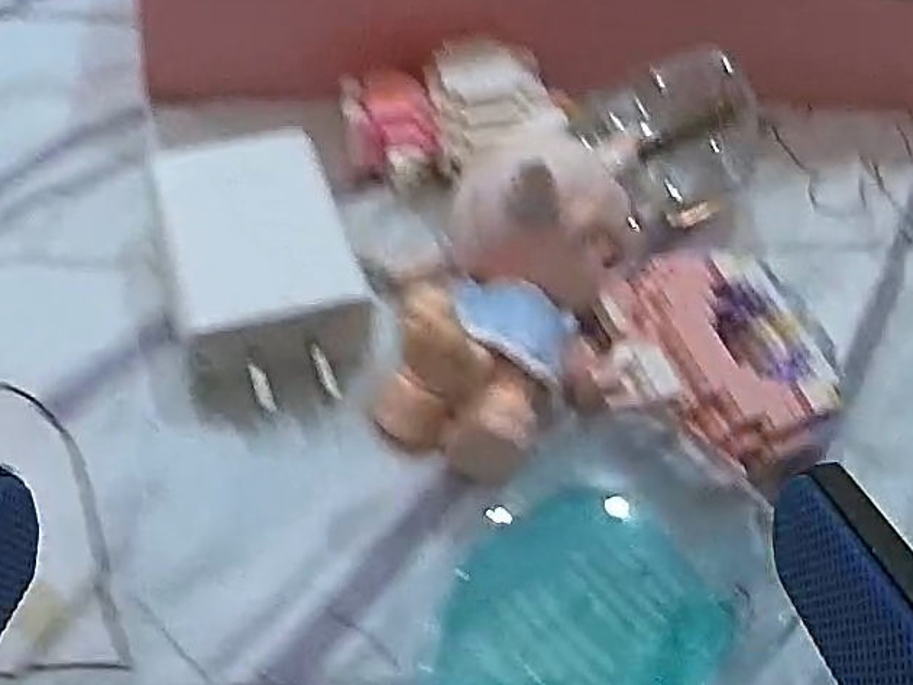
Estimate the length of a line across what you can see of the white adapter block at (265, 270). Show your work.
Actual size ≈ 3.7 cm
Edges: (171, 287), (353, 255)
Apparent size = √((353 − 171)² + (287 − 255)²) = 185 px
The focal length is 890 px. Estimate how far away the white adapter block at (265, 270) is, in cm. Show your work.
Distance from the camera = focal length × actual size / apparent size = 890 × 3.7 / 185 = 17.8 cm
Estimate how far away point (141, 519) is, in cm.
15.3
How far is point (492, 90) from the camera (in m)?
0.210
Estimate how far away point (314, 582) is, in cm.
14.9
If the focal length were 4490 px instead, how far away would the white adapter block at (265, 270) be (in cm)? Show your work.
Distance from the camera = focal length × actual size / apparent size = 4490 × 3.7 / 185 = 89.8 cm
